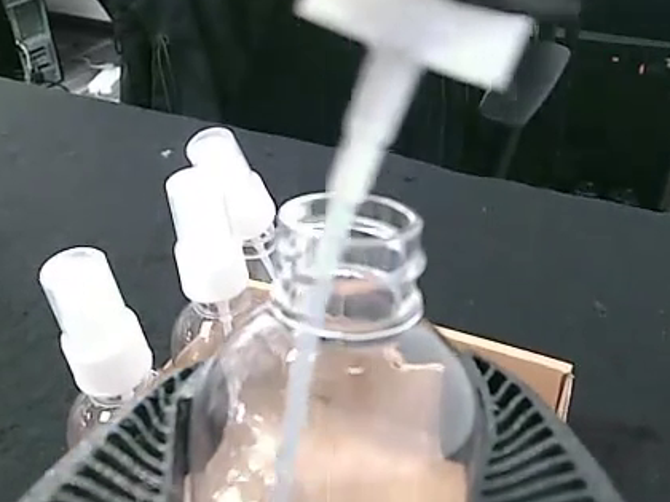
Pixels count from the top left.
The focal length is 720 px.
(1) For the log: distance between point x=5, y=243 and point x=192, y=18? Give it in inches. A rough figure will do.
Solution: 13 inches
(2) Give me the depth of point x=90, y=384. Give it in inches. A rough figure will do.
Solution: It's 8 inches away.
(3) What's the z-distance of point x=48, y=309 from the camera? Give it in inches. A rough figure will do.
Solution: Roughly 14 inches.
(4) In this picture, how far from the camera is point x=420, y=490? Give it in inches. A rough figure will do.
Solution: Looks like 4 inches.
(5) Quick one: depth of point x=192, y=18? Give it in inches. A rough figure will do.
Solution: About 26 inches from the camera.
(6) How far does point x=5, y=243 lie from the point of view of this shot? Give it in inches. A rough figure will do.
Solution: Estimated at 16 inches.
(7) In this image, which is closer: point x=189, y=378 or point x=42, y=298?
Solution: Point x=189, y=378 is in front.
